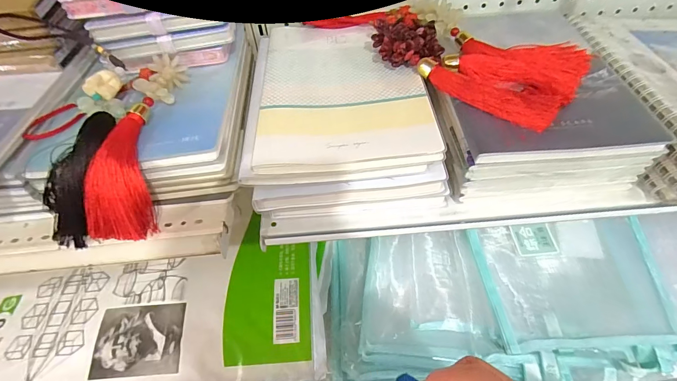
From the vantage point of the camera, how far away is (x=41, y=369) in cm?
42.9

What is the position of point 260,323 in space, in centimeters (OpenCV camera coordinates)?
(-10.3, 17.5, 46.5)

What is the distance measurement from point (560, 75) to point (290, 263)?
403 mm

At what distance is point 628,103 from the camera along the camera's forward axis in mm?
351

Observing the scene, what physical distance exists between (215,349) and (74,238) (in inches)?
8.49

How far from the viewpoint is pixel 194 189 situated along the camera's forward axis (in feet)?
1.161

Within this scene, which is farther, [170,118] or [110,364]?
[110,364]

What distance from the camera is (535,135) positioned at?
32.9 centimetres

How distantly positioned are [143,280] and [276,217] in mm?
258

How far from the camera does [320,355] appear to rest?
1.473ft

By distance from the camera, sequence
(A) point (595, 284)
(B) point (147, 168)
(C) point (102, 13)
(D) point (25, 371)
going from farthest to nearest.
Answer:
1. (A) point (595, 284)
2. (D) point (25, 371)
3. (C) point (102, 13)
4. (B) point (147, 168)

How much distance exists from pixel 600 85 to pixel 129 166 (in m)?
0.470

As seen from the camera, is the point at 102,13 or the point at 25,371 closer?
the point at 102,13

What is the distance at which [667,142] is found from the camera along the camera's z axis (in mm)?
316

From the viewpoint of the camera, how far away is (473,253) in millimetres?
504

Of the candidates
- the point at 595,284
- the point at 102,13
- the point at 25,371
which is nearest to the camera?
the point at 102,13

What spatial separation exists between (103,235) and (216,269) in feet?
0.636

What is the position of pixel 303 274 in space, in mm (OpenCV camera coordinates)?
(-49, 119, 497)

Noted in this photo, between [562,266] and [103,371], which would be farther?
[562,266]

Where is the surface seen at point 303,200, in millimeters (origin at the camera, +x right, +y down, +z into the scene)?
(-35, 10, 354)

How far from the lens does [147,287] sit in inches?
19.11

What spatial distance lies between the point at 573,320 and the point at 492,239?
0.138 m

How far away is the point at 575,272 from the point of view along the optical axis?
0.496 m
